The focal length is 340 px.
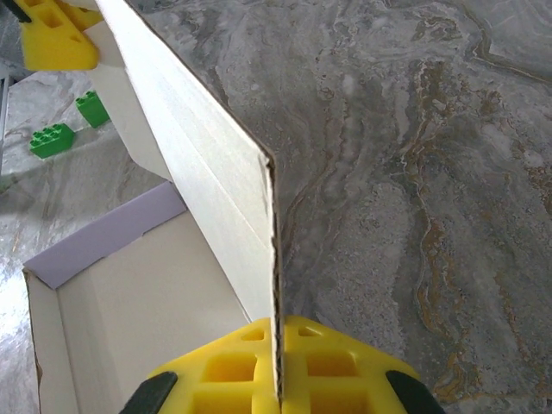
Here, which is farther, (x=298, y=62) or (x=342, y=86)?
(x=298, y=62)

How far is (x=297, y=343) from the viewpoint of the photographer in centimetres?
7.5

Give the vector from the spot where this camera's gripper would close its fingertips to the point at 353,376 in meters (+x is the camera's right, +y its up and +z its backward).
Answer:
(0.014, 0.001, 0.026)

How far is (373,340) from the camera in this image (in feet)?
0.757

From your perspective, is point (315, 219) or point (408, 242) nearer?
point (408, 242)

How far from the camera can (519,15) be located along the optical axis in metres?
0.350

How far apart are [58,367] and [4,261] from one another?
19.7cm

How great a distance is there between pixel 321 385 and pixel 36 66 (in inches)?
9.39

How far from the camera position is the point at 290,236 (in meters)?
0.290

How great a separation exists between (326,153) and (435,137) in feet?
0.322

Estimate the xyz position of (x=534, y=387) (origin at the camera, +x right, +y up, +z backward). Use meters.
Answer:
(0.149, -0.105, -0.194)

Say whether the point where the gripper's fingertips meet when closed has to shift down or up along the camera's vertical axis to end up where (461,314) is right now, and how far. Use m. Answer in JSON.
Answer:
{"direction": "down", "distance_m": 0.036}

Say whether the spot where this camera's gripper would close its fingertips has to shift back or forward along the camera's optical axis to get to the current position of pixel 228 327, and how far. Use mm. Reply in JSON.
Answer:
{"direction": "forward", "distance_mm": 163}

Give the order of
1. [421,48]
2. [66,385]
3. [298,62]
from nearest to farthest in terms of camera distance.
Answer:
[66,385]
[421,48]
[298,62]

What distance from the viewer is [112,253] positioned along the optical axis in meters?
0.319

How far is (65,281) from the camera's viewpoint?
31.0cm

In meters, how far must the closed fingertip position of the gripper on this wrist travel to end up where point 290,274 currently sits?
0.180

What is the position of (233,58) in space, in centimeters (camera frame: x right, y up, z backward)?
(-6.0, 20.3, -45.6)

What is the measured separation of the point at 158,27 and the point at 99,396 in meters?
0.557

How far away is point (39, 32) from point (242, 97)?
239mm

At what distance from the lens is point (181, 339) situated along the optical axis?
26.0 cm

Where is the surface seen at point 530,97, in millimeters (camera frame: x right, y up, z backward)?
(224, 98, -295)

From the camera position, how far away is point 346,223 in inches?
11.09

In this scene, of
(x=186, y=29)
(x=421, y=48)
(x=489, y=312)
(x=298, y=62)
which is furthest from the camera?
(x=186, y=29)

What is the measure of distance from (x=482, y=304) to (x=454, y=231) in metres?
0.055

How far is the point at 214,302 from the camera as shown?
10.63 inches

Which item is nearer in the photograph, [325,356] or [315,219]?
[325,356]
